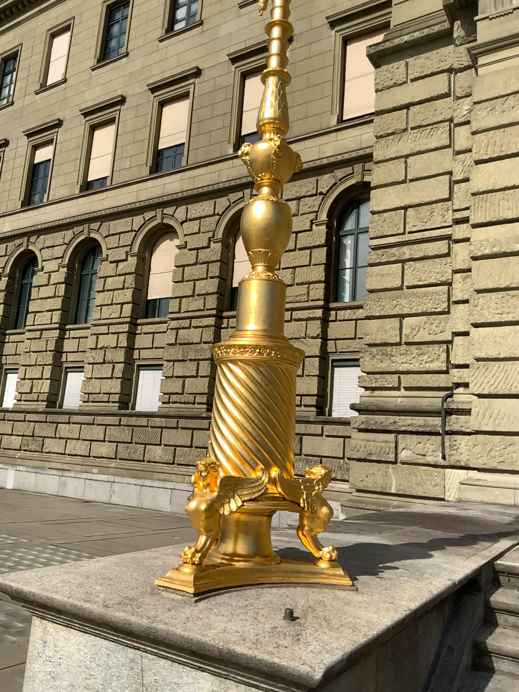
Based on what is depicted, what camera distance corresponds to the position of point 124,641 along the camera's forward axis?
195 cm

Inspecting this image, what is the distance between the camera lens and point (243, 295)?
8.66ft

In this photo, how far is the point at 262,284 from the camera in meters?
2.61

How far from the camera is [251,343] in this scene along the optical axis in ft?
8.22

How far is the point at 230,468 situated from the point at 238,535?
0.27m

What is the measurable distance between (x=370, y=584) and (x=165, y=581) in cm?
88

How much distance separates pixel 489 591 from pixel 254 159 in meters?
2.75

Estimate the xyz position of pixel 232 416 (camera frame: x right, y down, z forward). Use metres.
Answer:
(-0.11, 0.33, 2.41)

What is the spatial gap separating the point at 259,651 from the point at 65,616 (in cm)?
84

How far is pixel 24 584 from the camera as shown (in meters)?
2.21

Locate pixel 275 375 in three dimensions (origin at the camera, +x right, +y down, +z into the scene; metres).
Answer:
(0.08, 0.16, 2.50)

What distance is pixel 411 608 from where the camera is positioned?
6.97 ft

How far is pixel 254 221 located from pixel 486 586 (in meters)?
2.51

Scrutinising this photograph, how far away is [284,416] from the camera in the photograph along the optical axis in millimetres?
2469

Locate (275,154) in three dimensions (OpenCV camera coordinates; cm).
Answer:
(8, -88, 275)

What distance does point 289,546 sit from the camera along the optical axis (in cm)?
253

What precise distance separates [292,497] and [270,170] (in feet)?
4.96

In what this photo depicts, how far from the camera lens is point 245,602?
6.57 ft
